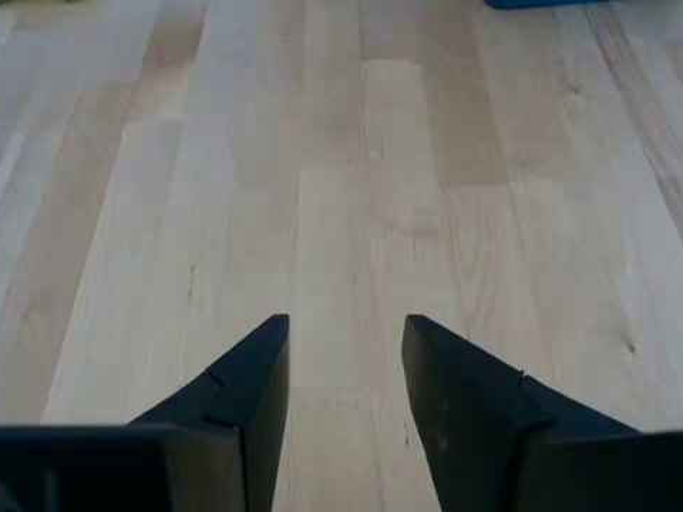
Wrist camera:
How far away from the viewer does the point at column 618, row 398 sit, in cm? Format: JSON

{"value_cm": 24.8}

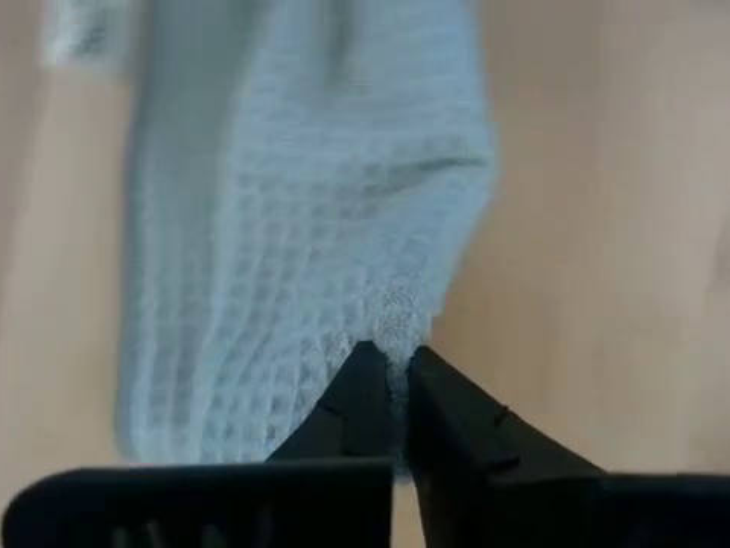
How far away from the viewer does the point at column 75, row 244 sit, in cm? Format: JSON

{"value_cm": 16.3}

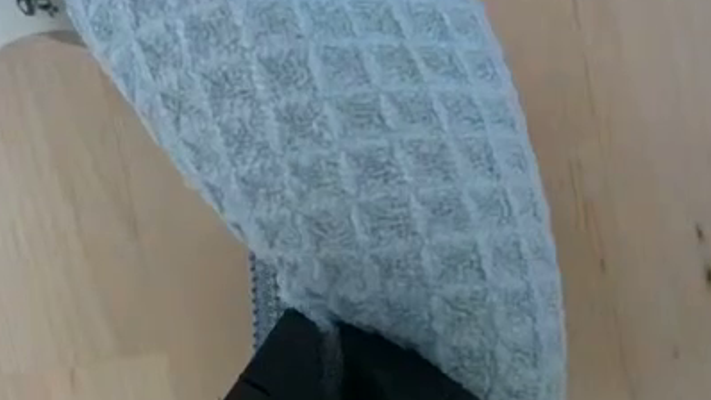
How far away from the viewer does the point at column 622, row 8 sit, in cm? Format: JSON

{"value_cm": 9.1}

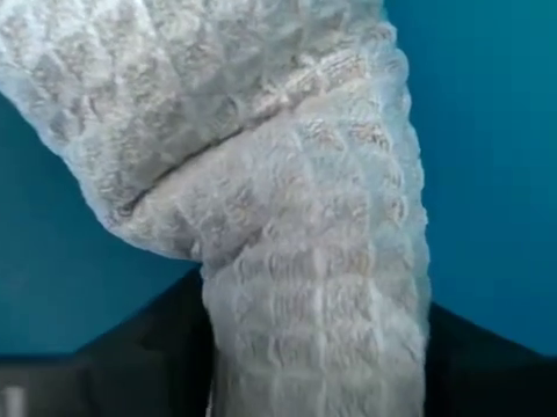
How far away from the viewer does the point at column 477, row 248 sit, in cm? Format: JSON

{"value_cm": 13.9}

